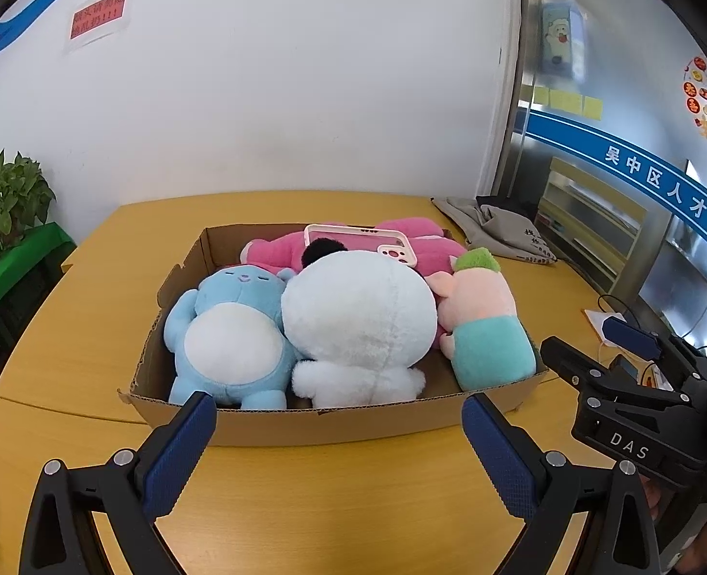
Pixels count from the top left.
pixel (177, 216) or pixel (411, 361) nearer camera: pixel (411, 361)
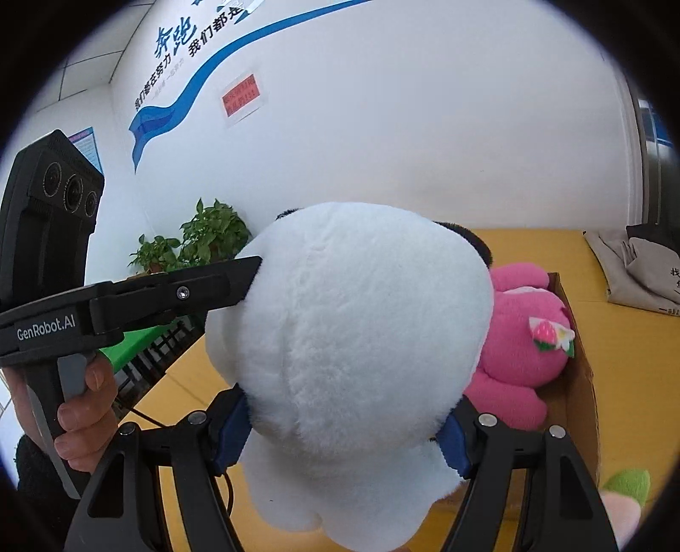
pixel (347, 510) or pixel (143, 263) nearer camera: pixel (347, 510)
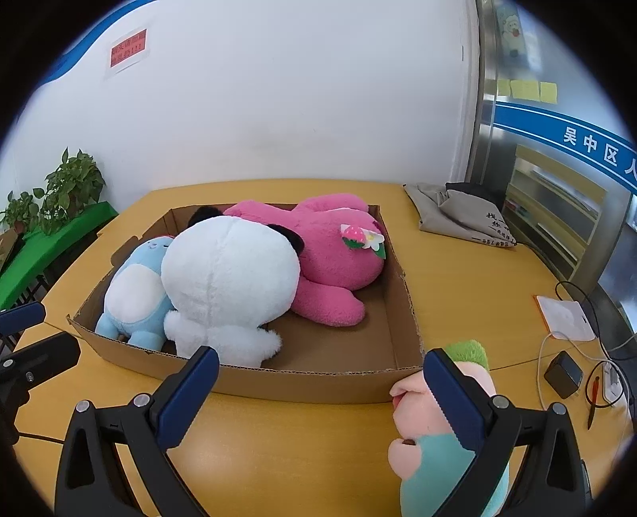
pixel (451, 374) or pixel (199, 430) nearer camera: pixel (451, 374)
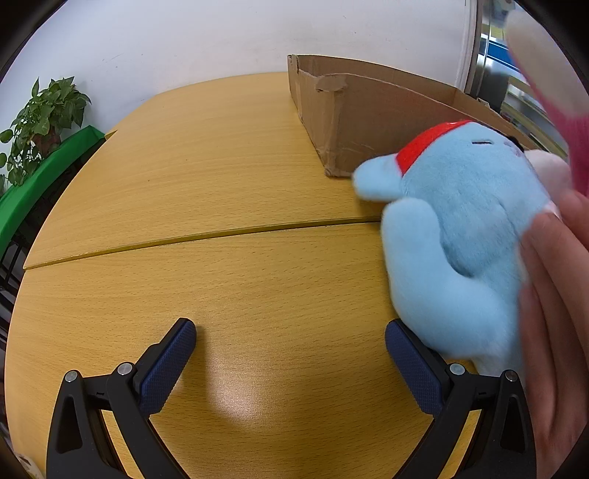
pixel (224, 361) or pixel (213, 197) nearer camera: pixel (224, 361)
